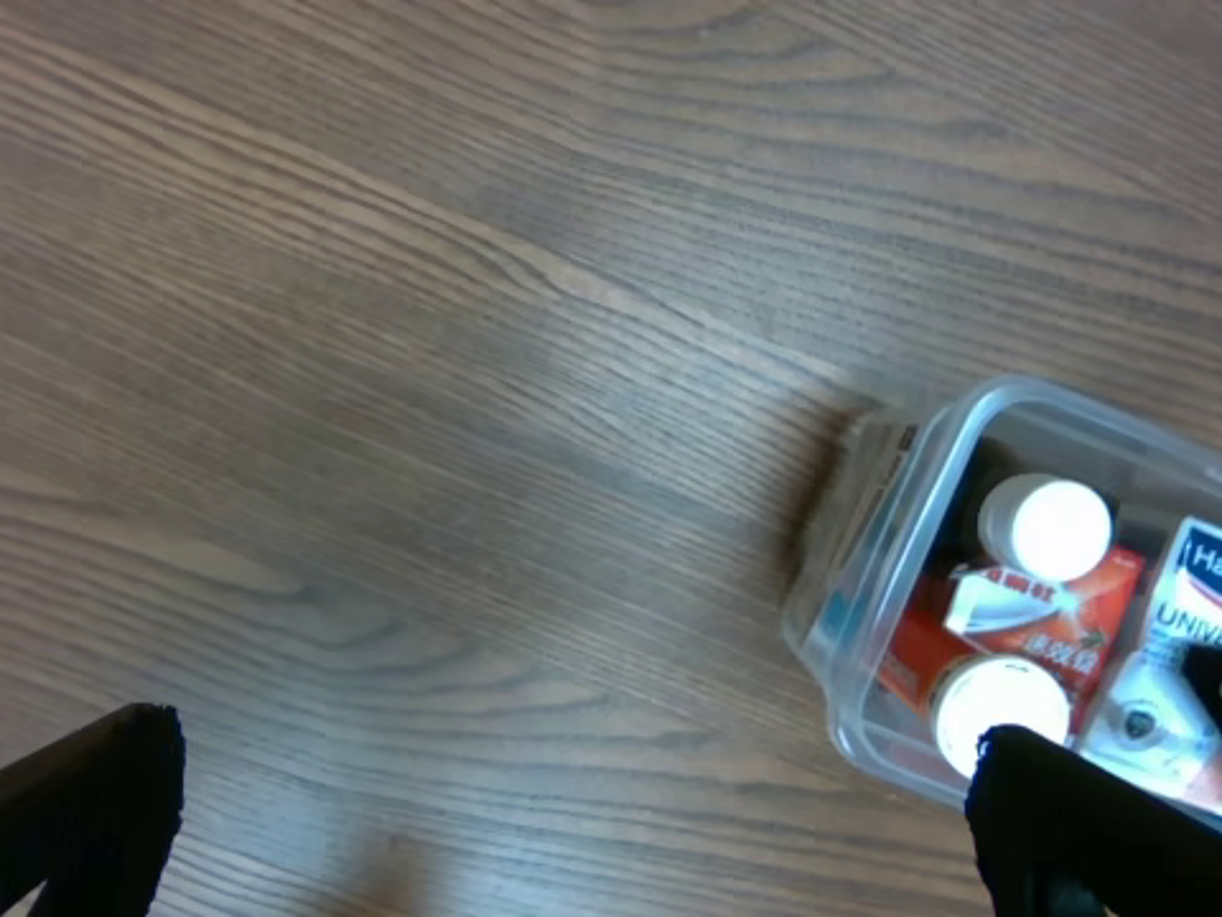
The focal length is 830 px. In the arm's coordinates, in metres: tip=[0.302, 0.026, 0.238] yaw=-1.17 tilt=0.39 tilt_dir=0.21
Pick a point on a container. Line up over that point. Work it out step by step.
Container: at (889, 536)
Going straight down, the gripper lands at: (524, 497)
Error right in the image ≈ 0.113 m
Error up in the image ≈ -0.001 m
Image right, in the arm's axes = (cos(yaw), sin(yaw)) = (cos(-1.17), sin(-1.17)) = (0.390, -0.921)
Image up, in the arm's axes = (-sin(yaw), cos(yaw)) = (0.921, 0.390)
Move = error right × image right + error up × image up = 0.113 × (0.390, -0.921) + (-0.001) × (0.921, 0.390) = (0.043, -0.104) m
Target = tip + move = (0.302, 0.026) + (0.043, -0.104) = (0.345, -0.078) m
Length of the move = √(0.043² + (-0.104)²) = 0.113 m
Lined up before the move (within 0.02 m)? 0.113 ≥ 0.02, so no
